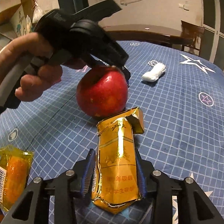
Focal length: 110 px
Does the apple at 103,93 measure wider than 16 centimeters across? Write 1 for yes and 0 for no. 0
Between the flattened gold pack at 116,144 and the apple at 103,93, how far is it? Roughly is fine. 7 centimeters
